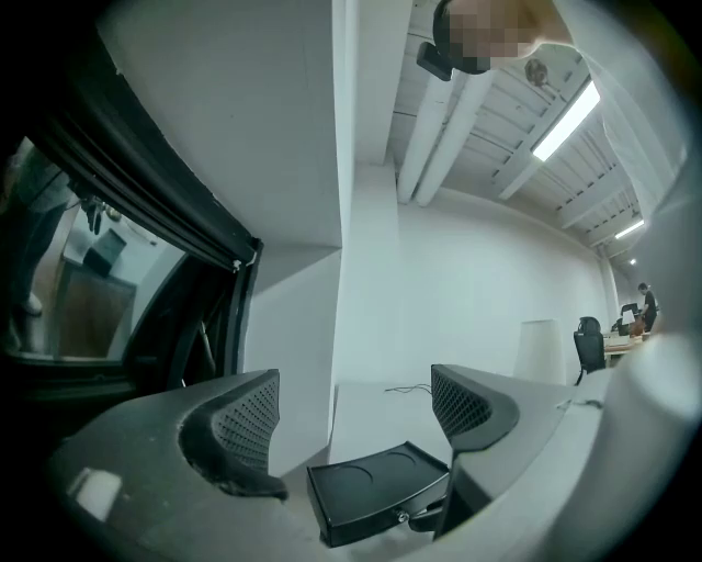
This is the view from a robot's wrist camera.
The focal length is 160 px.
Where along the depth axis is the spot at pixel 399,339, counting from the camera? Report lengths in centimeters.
102.3 cm
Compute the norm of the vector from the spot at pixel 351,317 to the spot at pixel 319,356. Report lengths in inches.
24.2 in
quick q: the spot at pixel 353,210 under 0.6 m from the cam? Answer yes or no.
no
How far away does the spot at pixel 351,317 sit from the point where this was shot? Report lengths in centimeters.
104.5 cm
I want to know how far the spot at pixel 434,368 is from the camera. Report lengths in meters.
0.083 m
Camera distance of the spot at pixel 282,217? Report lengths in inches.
15.1 in
